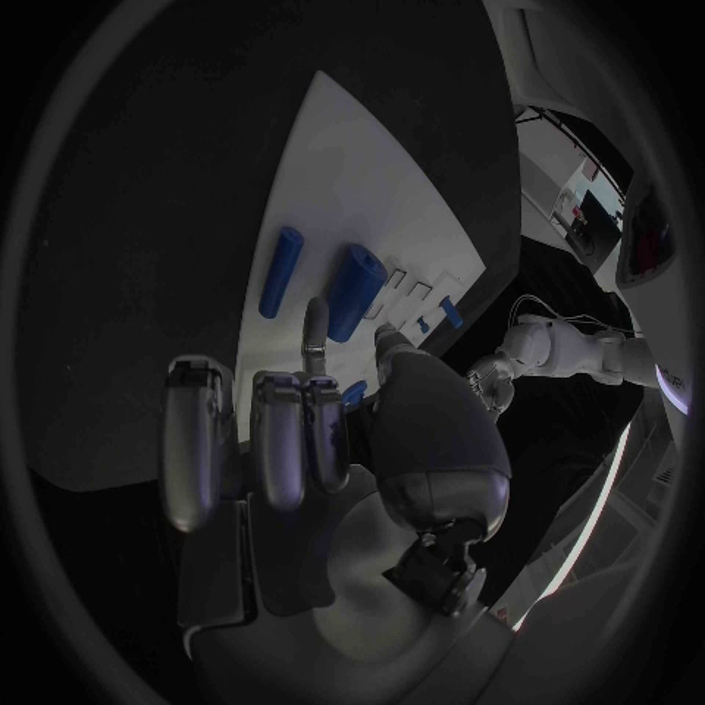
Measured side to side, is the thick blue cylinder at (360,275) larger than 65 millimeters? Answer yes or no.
no
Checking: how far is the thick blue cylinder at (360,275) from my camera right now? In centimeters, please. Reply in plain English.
The distance from the camera to the thick blue cylinder at (360,275) is 13.0 centimeters.
